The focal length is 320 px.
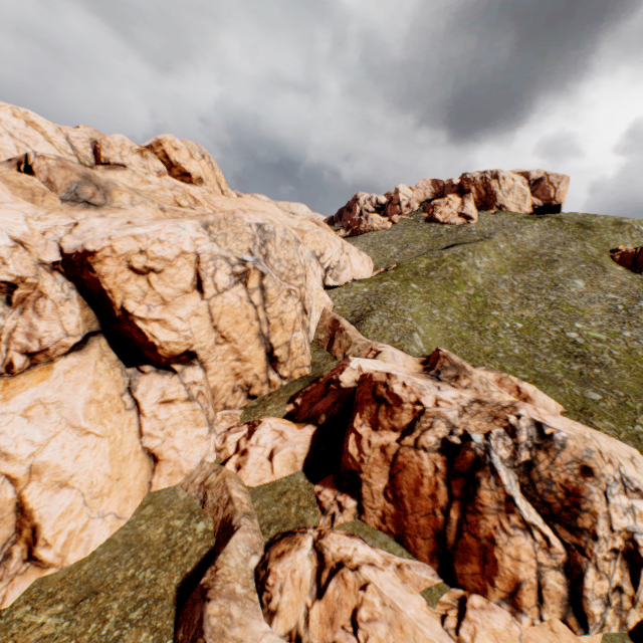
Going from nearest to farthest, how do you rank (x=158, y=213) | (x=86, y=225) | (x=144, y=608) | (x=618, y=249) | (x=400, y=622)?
1. (x=400, y=622)
2. (x=144, y=608)
3. (x=86, y=225)
4. (x=158, y=213)
5. (x=618, y=249)

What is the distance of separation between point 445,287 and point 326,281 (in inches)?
713

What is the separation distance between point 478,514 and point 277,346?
18659mm

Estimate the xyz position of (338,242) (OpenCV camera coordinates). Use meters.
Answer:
(2.48, -11.82, 48.19)

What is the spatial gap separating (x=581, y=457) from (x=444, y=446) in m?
6.09

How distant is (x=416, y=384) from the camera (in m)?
20.3

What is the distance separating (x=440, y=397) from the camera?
19.6 metres

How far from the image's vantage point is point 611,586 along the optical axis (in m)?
13.3

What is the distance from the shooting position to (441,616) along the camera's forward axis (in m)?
13.4

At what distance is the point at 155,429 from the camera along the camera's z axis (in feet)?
66.8

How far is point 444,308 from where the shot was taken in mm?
43938

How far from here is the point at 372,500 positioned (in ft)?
57.6

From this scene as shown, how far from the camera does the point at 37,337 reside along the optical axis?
1836cm

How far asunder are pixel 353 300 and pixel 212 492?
30.4 m

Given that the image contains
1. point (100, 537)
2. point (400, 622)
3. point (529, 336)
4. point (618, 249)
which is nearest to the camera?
point (400, 622)

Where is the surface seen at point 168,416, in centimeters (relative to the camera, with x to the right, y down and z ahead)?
(-994, 616, 2086)

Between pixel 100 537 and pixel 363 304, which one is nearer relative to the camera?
pixel 100 537

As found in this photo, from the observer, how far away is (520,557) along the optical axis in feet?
45.4

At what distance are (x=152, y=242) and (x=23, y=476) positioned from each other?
13.9 meters

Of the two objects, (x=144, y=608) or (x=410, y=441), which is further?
(x=410, y=441)

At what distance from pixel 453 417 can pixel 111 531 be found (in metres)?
19.1

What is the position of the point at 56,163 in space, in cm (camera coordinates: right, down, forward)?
(-2178, -1302, 2645)

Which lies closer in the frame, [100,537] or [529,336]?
[100,537]
